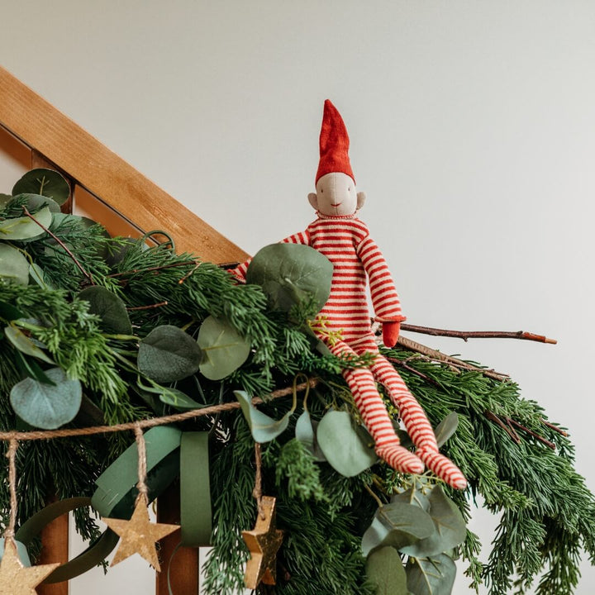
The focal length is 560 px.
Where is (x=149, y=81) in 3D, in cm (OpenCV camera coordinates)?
(-30, -44, 114)

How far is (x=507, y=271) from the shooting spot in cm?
113

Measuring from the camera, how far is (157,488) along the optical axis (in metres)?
0.54

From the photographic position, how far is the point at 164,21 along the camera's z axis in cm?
115

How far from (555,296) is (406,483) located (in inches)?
30.3

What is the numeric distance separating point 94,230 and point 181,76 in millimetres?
674

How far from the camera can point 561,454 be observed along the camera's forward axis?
0.69 metres

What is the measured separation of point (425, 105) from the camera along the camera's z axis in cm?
113

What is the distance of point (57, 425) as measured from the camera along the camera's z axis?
44 cm

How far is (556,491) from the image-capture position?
635 millimetres

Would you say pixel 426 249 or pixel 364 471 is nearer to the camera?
pixel 364 471

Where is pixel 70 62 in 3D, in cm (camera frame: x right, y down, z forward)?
(-46, -48, 114)

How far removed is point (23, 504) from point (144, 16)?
96 centimetres

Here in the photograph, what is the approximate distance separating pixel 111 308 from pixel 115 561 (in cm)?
21

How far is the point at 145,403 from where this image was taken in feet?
1.83

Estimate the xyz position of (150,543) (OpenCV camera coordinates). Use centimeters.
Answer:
(-12, 21, 47)

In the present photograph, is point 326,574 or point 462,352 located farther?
point 462,352

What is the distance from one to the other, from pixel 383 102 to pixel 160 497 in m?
0.86

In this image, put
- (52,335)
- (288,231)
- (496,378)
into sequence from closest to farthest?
(52,335)
(496,378)
(288,231)

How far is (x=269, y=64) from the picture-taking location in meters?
1.14

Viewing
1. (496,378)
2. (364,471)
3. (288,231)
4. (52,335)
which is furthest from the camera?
(288,231)

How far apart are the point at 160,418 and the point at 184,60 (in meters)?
0.88

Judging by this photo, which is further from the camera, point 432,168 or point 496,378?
point 432,168
